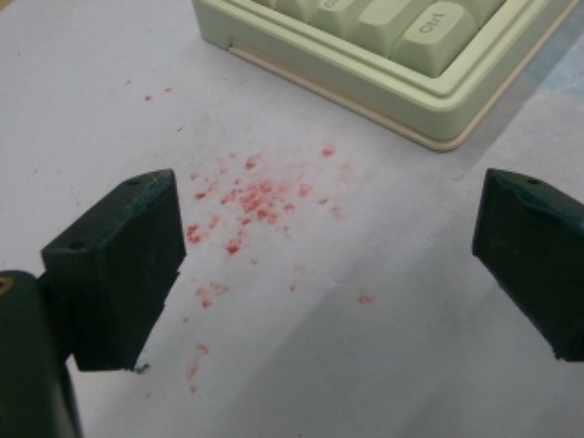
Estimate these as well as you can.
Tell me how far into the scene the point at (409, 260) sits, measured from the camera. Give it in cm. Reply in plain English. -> The range from the camera to the point at (409, 260) is 12.0 cm.
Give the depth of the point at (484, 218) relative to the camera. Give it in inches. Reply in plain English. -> The distance between the lens and the point at (484, 218) is 3.7 in.
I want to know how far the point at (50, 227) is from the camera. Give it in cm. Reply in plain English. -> From the viewpoint of this photo, the point at (50, 227) is 18.8 cm away.
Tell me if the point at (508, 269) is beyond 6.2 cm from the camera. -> yep
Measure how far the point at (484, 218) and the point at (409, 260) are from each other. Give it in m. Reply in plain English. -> The distance separating the point at (484, 218) and the point at (409, 260) is roughly 0.031 m.
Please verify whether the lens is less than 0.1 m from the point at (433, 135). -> nope
